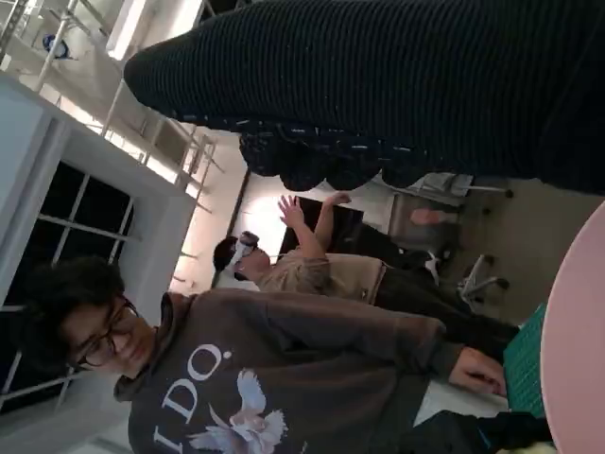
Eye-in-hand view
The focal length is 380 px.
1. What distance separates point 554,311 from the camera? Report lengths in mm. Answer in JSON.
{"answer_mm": 282}
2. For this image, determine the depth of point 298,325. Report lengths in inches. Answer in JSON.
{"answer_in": 30.8}
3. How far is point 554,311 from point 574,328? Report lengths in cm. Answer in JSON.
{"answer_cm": 1.6}
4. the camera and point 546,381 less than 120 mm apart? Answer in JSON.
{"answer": false}
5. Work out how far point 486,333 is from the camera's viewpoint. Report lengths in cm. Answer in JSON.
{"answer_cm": 164.0}
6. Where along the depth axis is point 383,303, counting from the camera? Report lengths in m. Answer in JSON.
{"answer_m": 1.645}
